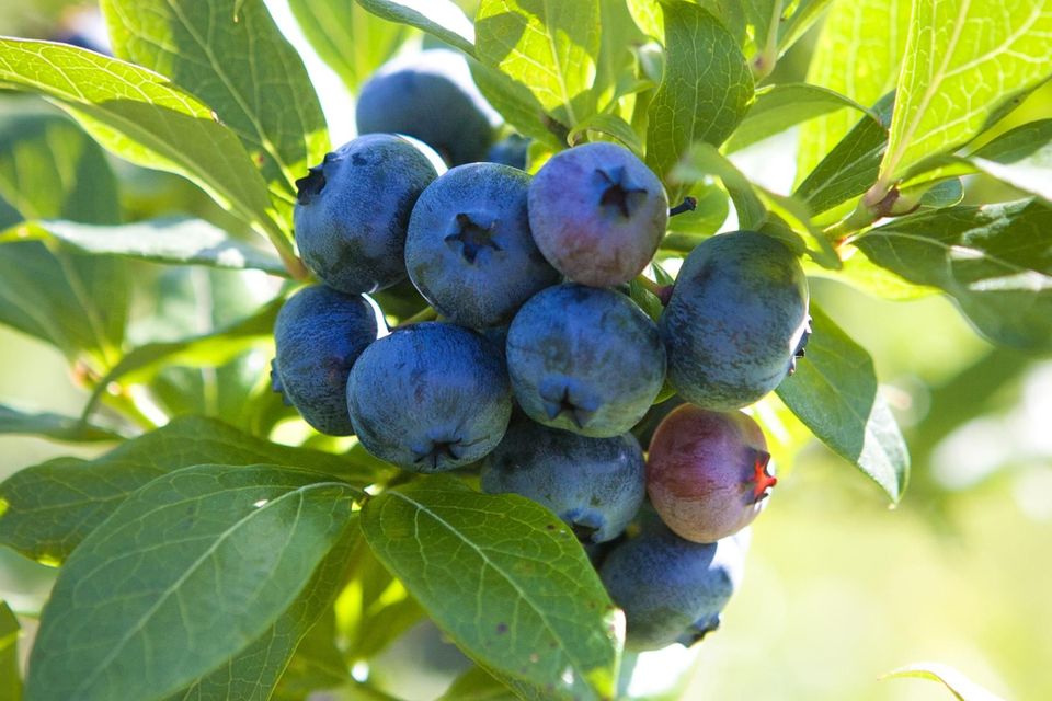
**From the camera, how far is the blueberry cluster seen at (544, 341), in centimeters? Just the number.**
13.6

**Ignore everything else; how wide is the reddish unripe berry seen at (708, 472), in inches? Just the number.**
0.5

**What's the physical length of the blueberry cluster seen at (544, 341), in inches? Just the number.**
2.0

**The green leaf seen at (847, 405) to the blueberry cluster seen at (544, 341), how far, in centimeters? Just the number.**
3.7

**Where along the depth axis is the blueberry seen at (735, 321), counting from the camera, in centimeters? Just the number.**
13.9

